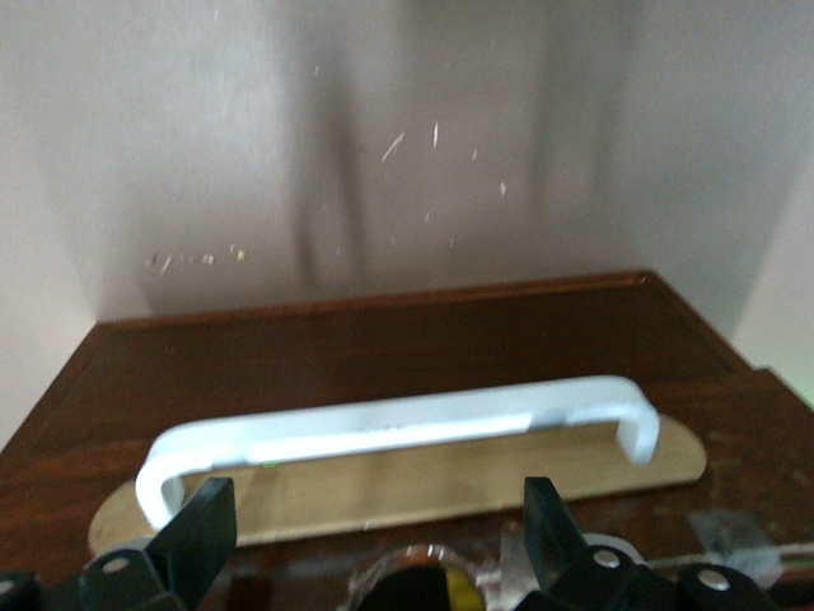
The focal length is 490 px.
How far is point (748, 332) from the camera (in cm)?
35.1
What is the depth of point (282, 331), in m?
0.275
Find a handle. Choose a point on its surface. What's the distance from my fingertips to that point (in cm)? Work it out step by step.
Where the fingertips would meet: pixel (380, 497), depth ≈ 16.4 cm
Handle: pixel (396, 425), depth ≈ 16.5 cm
Ahead = object depth - fingertip depth = 16.5 - 16.4 = 0.1 cm
Right of the fingertips ≈ 0.5 cm
Down from the fingertips ≈ -2.4 cm
Distance = sqrt(ahead^2 + right^2 + down^2) = sqrt(0.1^2 + 0.5^2 + (-2.4)^2) = 2.5 cm
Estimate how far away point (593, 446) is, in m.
0.191
